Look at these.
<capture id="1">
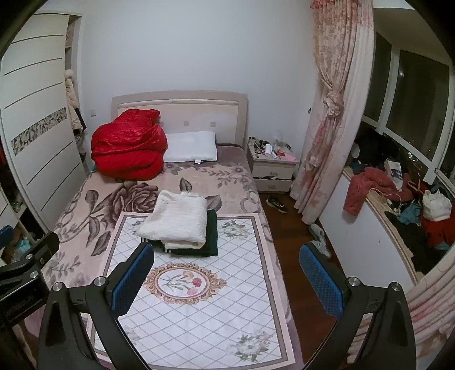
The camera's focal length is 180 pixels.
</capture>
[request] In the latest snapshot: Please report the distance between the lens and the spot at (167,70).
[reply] roughly 1.30m
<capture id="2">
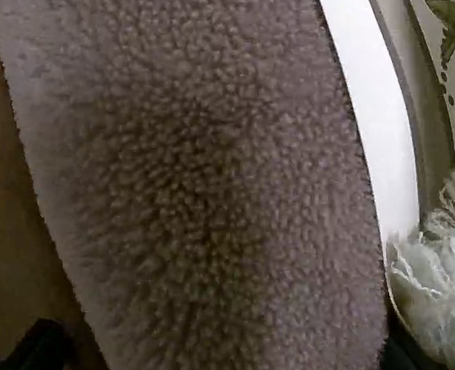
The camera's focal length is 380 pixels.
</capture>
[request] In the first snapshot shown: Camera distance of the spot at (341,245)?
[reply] roughly 1.46m
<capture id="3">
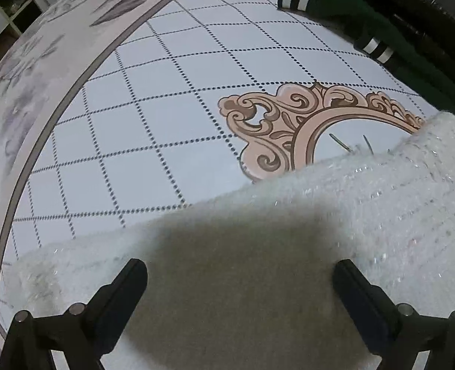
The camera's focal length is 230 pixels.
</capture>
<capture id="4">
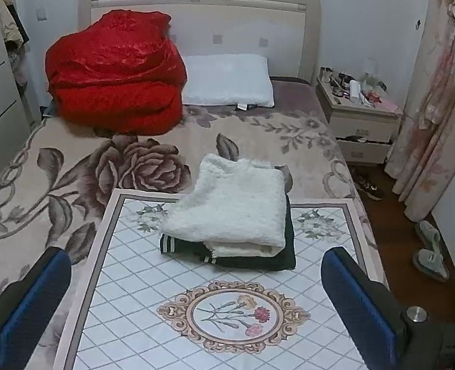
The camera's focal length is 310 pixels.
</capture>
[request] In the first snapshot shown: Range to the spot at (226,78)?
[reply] roughly 1.40m
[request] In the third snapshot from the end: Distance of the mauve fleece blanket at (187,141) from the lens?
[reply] roughly 0.08m
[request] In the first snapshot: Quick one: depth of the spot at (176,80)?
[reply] roughly 1.37m
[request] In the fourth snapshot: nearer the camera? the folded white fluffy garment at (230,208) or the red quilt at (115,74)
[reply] the folded white fluffy garment
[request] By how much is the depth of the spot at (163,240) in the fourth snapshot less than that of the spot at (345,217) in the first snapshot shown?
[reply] 0.58m
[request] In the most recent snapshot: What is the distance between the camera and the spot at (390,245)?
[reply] roughly 1.72m
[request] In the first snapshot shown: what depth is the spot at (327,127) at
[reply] roughly 1.29m
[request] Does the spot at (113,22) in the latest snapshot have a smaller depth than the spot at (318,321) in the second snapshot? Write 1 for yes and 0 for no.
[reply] 0
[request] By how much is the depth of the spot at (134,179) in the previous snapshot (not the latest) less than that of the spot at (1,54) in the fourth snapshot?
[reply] 1.20m
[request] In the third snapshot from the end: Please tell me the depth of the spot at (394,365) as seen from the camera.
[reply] roughly 0.08m
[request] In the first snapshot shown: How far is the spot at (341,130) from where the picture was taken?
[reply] roughly 1.22m
